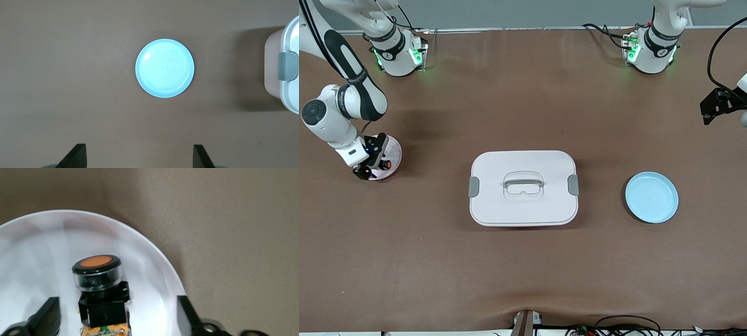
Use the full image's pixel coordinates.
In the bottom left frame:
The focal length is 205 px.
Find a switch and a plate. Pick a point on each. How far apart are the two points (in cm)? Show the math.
Switch: at (100, 280), depth ≈ 12.5 cm
Plate: at (19, 256), depth ≈ 14.9 cm
Difference across the image ≈ 6.5 cm
Depth difference = 14.9 - 12.5 = 2.4 cm
Straight-line distance = √(difference across the image² + depth difference²) = √(6.5² + 2.4²) = 6.9 cm
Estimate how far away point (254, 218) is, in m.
0.166
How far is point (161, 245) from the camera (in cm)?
16.4
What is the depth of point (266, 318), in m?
0.173
